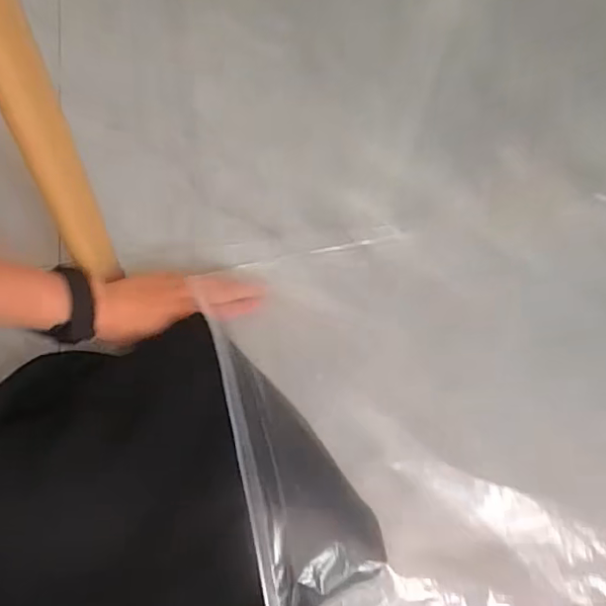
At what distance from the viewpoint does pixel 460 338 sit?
512 millimetres

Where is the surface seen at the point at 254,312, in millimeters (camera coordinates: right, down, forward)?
(-45, 11, 507)

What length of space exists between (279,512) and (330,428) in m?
0.090

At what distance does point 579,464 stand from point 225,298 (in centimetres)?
33.0

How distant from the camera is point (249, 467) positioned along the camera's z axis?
0.400 m

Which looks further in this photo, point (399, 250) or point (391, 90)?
point (391, 90)

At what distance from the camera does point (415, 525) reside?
0.422 m

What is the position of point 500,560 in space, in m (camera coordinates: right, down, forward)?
(0.145, 0.191, 0.410)

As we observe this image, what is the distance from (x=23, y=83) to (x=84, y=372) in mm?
205

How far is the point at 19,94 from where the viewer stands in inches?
12.68

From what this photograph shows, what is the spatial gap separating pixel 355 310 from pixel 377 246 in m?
0.076

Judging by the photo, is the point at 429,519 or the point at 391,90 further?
the point at 391,90

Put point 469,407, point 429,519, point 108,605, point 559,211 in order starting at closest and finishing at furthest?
point 108,605, point 429,519, point 469,407, point 559,211

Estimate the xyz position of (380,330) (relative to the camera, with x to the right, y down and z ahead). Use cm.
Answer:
(6.8, 2.7, 51.3)

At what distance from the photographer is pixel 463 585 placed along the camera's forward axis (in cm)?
40.5

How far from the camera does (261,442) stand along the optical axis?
0.419 metres

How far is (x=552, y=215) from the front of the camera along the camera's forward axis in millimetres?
603

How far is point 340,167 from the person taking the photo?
0.602m

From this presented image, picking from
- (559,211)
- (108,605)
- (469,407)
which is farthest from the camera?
(559,211)

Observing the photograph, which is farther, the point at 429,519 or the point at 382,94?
the point at 382,94

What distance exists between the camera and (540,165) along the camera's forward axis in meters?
0.631

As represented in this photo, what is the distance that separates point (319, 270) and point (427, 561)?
0.884ft

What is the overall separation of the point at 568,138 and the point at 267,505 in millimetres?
518
